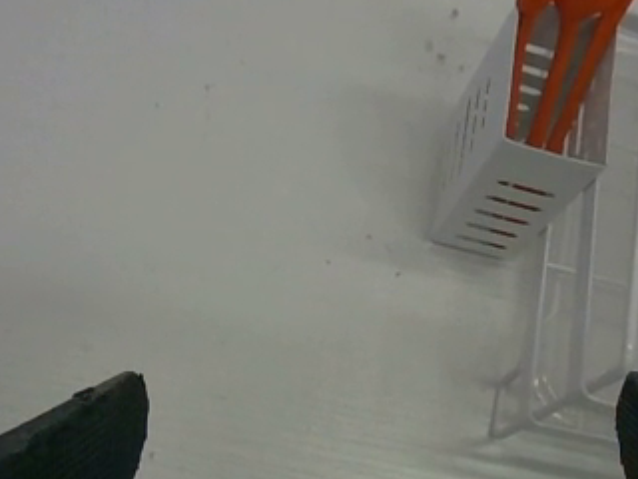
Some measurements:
The white cutlery holder at 513,166 has a depth from the camera of 340 millimetres.
The z-distance from the camera to the spot at 0,74 is 440 millimetres.
The camera is separated from the spot at 156,420 by 374 millimetres.
